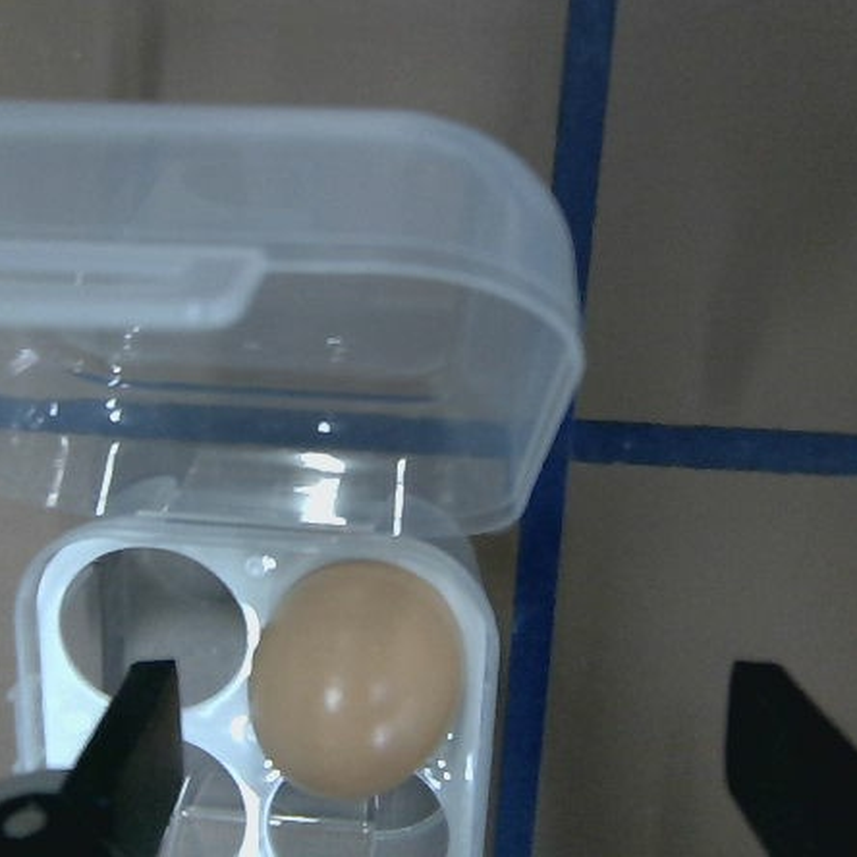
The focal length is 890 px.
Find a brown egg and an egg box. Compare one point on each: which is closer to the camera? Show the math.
Brown egg: at (358, 664), depth ≈ 15.9 cm
Egg box: at (267, 340), depth ≈ 20.3 cm
Comparison: 15.9 < 20.3
Answer: brown egg
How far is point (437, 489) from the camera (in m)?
0.20
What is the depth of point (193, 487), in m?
0.19
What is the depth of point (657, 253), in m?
0.19
